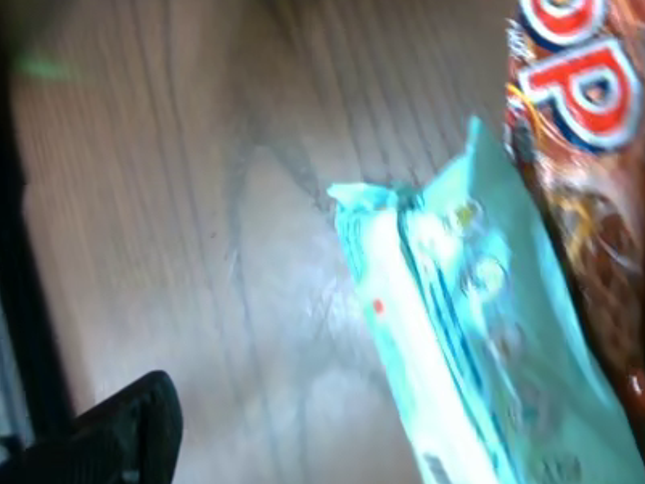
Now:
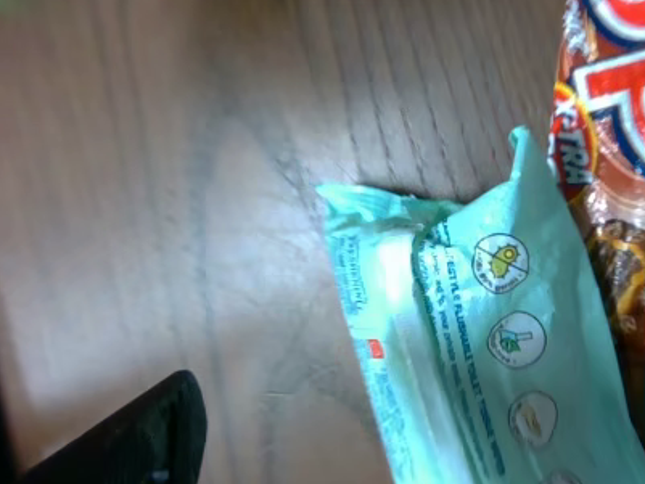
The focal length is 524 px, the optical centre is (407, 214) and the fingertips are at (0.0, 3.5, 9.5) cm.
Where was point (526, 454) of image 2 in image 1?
[499, 371]
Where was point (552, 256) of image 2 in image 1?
[506, 211]
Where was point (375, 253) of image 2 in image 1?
[372, 228]
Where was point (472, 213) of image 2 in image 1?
[440, 183]
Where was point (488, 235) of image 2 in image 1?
[453, 198]
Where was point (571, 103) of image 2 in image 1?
[519, 99]
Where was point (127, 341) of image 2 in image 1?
[179, 343]
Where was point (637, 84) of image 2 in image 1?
[568, 78]
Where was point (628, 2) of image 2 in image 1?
[554, 17]
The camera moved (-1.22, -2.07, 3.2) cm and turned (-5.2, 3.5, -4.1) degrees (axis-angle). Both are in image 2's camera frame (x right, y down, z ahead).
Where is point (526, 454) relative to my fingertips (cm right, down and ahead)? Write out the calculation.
Same point in image 1: (499, 371)
Lens distortion: small
Without the rotation = (499, 371) rotated by (5.2, -3.5, 4.1) degrees = (455, 324)
Shift in y = 324 − 454 = -130 px
Pixels from centre = 324 − 214 = 110 px
Depth = (focal length × move down − pixels from centre × move ahead) / shift = (524 × (-2.07) − 110 × 3.2) / (-130) = (-1084.68 − 352) / (-130) = -1436.68 / (-130) = 11.1 cm
Right of the camera = (x − centre x) × depth / focal length = (526 − 407) × 11.1 / 524 = 2.5 cm
Down from the camera = (y − centre y) × depth / focal length = (454 − 214) × 11.1 / 524 = 5.1 cm
From the fingertips = (right, down, depth) − fingertips = (2.5, 5.1, 11.1) − (0.0, 3.5, 9.5) = (2.5, 1.6, 1.6) cm
Would the fingertips close on that exact spot? no
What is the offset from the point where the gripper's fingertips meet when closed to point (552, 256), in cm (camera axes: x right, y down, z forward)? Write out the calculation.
Same point in image 1: (506, 211)
Lens distortion: small
Without the rotation = (506, 211) rotated by (5.2, -3.5, 4.1) degrees = (475, 169)
Shift in y = 169 − 256 = -87 px
Pixels from centre = 169 − 214 = -45 px
Depth = (focal length × move down − pixels from centre × move ahead) / shift = (524 × (-2.07) − (-45) × 3.2) / (-87) = (-1084.68 − (-144)) / (-87) = -940.68 / (-87) = 10.8 cm
Right of the camera = (x − centre x) × depth / focal length = (552 − 407) × 10.8 / 524 = 3.0 cm
Down from the camera = (y − centre y) × depth / focal length = (256 − 214) × 10.8 / 524 = 0.9 cm
From the fingertips = (right, down, depth) − fingertips = (3.0, 0.9, 10.8) − (0.0, 3.5, 9.5) = (3.0, -2.6, 1.3) cm
Would the fingertips close on that exact spot? no
